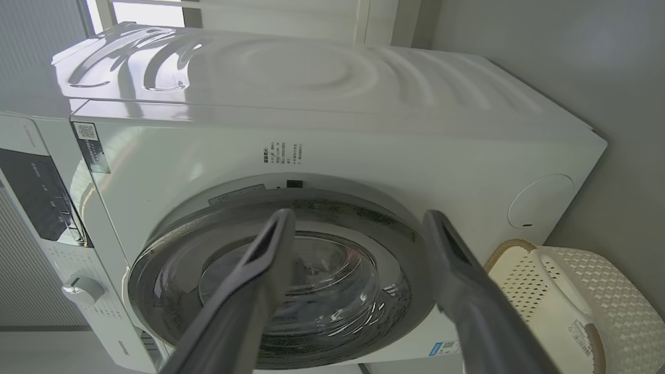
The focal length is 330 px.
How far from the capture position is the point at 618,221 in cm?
46.3

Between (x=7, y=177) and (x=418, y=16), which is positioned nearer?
(x=7, y=177)

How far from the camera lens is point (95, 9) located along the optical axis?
1113 millimetres

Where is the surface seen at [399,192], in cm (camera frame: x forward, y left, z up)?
(46.1, -9.5, -0.8)

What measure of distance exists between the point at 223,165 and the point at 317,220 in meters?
0.14

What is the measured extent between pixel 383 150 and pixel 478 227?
0.23 meters

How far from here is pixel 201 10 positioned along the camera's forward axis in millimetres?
1074

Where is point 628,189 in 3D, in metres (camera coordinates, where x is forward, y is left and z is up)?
(0.445, -0.431, -0.005)

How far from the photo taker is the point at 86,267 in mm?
503

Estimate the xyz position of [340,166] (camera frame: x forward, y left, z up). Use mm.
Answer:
(423, -11, 26)

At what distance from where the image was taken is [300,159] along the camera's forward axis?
0.41 metres

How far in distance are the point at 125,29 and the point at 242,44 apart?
0.797ft

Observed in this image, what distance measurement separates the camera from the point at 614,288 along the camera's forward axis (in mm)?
390

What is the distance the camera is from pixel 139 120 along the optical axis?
1.220 ft

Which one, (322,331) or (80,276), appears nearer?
(80,276)

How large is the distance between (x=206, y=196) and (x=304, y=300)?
36.6 cm

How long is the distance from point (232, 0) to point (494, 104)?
3.139 ft

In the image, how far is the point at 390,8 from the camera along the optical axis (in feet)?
3.70

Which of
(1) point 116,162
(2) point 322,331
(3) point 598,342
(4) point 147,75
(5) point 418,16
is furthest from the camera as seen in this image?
(5) point 418,16

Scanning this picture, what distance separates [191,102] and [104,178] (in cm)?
14.1

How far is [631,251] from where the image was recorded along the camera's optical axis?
1.456 feet

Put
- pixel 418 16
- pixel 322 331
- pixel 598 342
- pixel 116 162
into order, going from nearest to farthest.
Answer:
pixel 598 342
pixel 116 162
pixel 322 331
pixel 418 16
